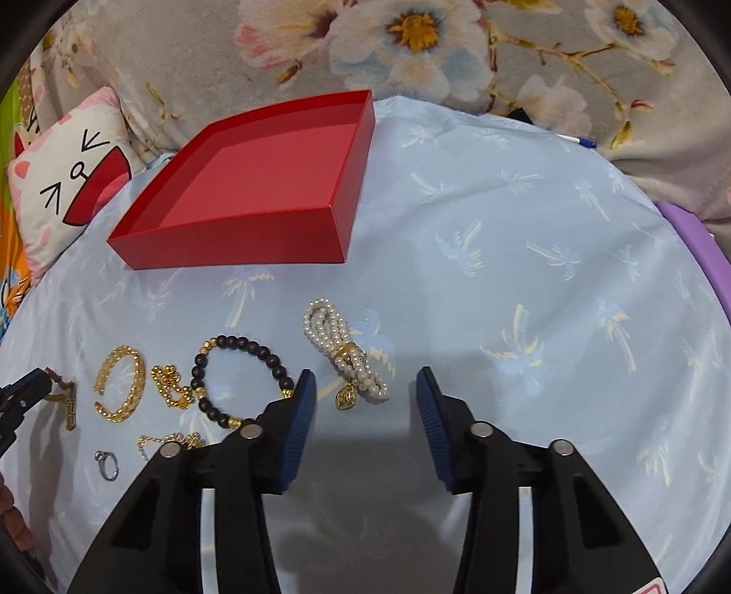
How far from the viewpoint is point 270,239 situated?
0.574ft

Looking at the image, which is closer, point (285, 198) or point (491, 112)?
point (285, 198)

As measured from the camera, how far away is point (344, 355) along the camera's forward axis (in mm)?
138

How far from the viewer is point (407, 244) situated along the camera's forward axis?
0.640 ft

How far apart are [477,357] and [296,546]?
0.423 feet

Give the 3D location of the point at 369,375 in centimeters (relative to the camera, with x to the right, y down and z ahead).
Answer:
(0.1, 3.3, 13.5)

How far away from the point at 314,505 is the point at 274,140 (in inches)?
15.56

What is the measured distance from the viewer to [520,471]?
0.063m

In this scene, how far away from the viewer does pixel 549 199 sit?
208 mm

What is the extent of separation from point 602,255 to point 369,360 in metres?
0.214

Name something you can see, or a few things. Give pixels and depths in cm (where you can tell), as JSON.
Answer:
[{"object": "black bead bracelet", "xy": [237, 378]}, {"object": "pearl bracelet", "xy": [343, 354]}, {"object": "silver ring", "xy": [108, 463]}, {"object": "gold chain", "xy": [171, 388]}, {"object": "red box", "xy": [256, 246], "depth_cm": 18.2}, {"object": "gold bangle", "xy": [120, 384]}]

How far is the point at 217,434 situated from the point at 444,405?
4.54 inches

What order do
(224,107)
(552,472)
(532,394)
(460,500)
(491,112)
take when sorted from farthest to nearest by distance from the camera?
1. (224,107)
2. (491,112)
3. (532,394)
4. (460,500)
5. (552,472)

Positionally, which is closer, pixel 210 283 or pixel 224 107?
pixel 210 283

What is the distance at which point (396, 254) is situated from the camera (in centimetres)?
19.1

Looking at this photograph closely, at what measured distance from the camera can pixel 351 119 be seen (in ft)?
0.996

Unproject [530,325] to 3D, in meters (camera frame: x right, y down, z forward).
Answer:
(0.096, 0.011, 0.147)

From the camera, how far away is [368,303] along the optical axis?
169 mm
